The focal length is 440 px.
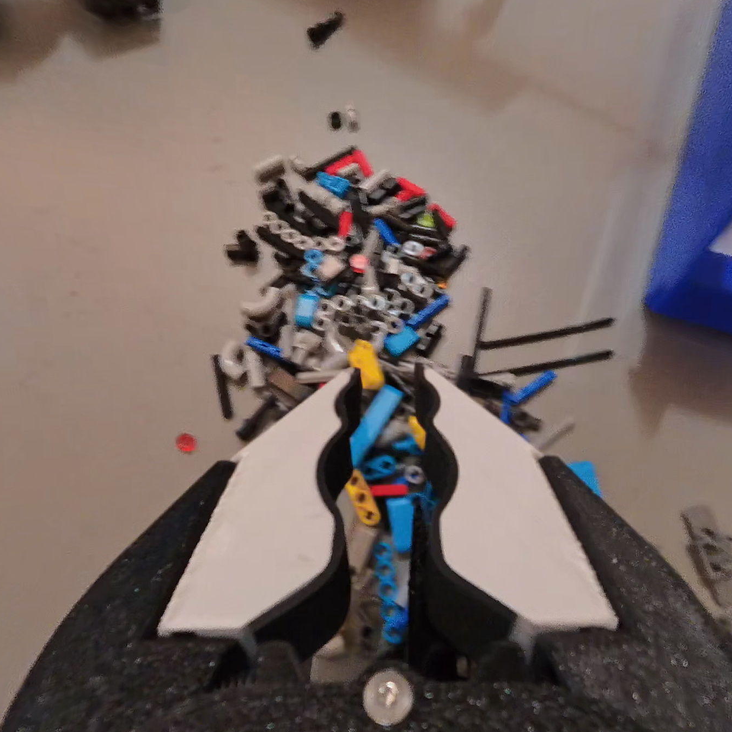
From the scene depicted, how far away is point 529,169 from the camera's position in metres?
0.237

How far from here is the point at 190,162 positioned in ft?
0.845

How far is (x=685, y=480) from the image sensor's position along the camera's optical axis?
0.581ft

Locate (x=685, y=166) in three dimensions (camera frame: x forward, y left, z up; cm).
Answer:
(21.5, -15.5, 9.3)

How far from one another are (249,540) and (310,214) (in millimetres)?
187

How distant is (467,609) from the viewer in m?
0.064

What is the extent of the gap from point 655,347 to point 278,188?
20.0cm

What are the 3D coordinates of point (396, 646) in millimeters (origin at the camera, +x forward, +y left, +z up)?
(163, -13, -114)

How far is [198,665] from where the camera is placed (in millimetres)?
55

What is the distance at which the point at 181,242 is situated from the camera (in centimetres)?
24.1

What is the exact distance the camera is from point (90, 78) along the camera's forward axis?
28.3cm

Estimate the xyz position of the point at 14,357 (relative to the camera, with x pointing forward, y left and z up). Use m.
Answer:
(0.227, 0.169, 0.001)

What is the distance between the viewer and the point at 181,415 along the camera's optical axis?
0.687 feet

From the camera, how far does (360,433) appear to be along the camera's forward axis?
181mm

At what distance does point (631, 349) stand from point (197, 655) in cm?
21.0
